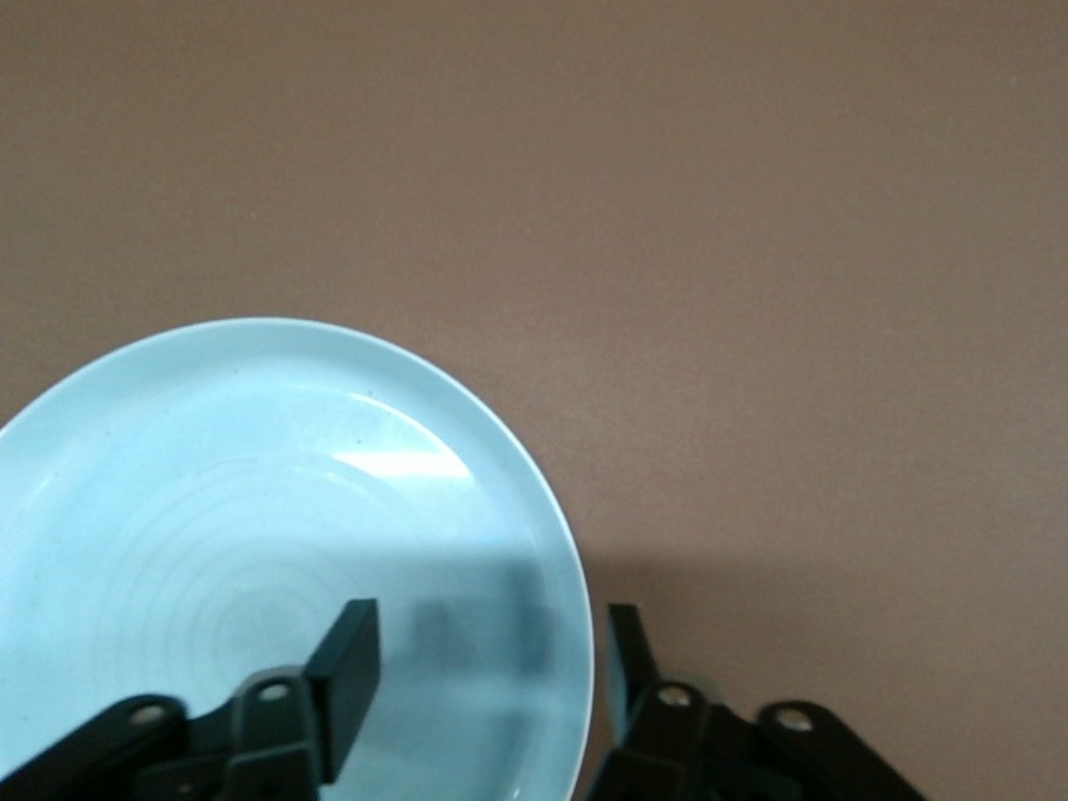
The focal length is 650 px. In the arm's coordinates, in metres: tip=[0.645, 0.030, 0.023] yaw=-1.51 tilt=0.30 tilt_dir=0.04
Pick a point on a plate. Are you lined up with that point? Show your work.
Plate: pixel (227, 479)
Going straight down, the gripper lands at: (499, 624)
Error right in the image ~ -0.082 m
Error up in the image ~ 0.042 m
Image right, in the arm's axes = (cos(yaw), sin(yaw)) = (cos(-1.51), sin(-1.51)) = (0.061, -0.998)
Image up, in the arm's axes = (-sin(yaw), cos(yaw)) = (0.998, 0.061)
Move = error right * image right + error up * image up = -0.082 * (0.061, -0.998) + 0.042 * (0.998, 0.061) = (0.037, 0.084) m
Target = tip + move = (0.645, 0.030) + (0.037, 0.084) = (0.682, 0.114) m
Distance to move = sqrt(0.037**2 + 0.084**2) = 0.092 m
Lined up (within 0.02 m)? 0.092 >= 0.02, so no
